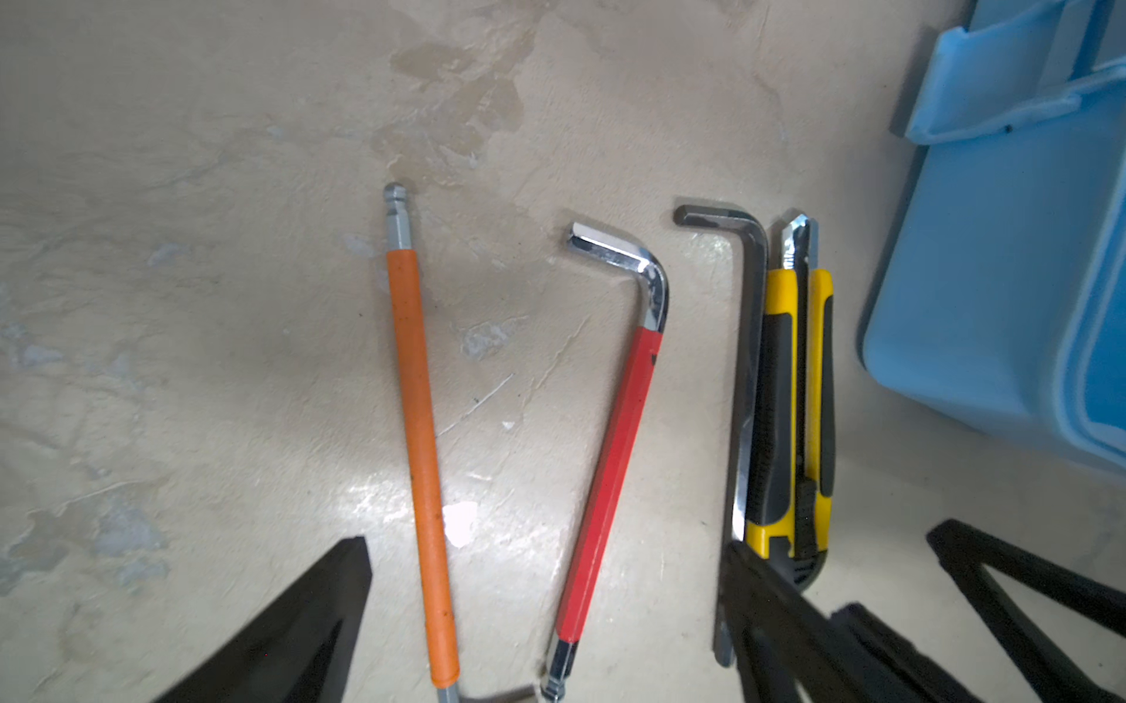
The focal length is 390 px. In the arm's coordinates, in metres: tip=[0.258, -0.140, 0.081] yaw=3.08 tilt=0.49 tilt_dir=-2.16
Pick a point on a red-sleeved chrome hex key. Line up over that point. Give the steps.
Red-sleeved chrome hex key: pixel (592, 242)
Spot straight below the gripper: (494, 464)
Error right in the image: about 0.037 m
Error up in the image: about 0.083 m
Image right, in the arm's axes = (cos(yaw), sin(yaw)) = (cos(3.08), sin(3.08)) = (-0.998, 0.062)
Image up, in the arm's axes = (-sin(yaw), cos(yaw)) = (-0.062, -0.998)
Move = error right * image right + error up * image up = 0.037 * (-0.998, 0.062) + 0.083 * (-0.062, -0.998) = (-0.042, -0.081) m
Goal = tip + move = (0.258, -0.140) + (-0.042, -0.081) = (0.216, -0.221) m
Length of the move = sqrt((-0.042)^2 + (-0.081)^2) = 0.091 m
Lined up before the move (within 0.02 m)? 0.091 >= 0.02, so no
